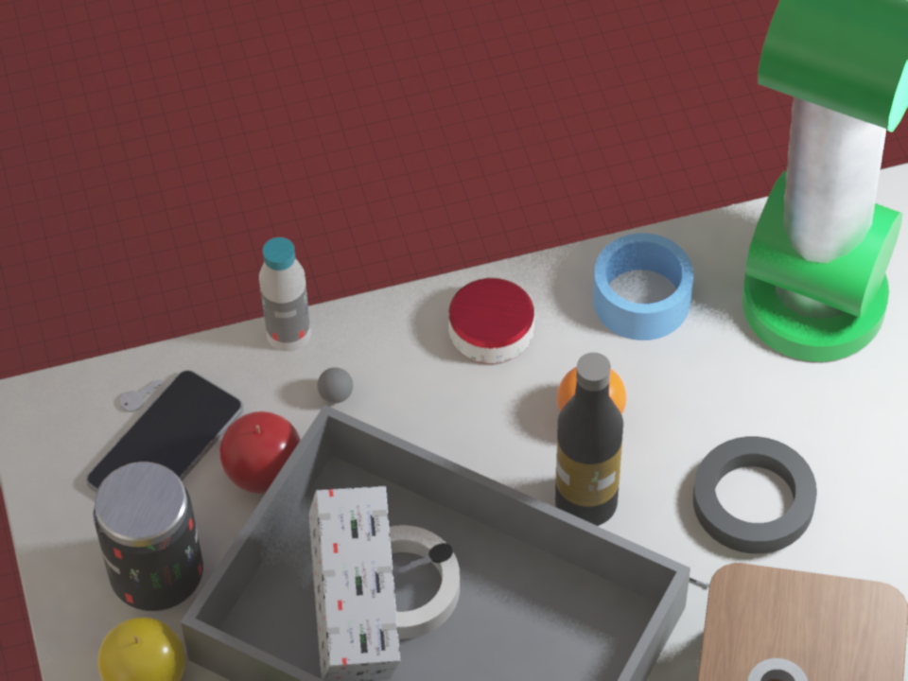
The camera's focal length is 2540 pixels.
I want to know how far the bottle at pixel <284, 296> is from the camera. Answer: 8.0 ft
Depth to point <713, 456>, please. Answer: 7.9 ft
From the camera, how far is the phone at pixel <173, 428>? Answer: 8.1 ft
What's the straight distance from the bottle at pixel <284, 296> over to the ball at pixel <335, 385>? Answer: 0.3 ft
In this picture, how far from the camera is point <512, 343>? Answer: 8.1 ft
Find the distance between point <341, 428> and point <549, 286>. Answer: 1.0 ft
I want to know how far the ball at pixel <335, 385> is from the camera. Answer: 8.1 ft
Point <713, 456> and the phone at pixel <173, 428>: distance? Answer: 1.7 ft
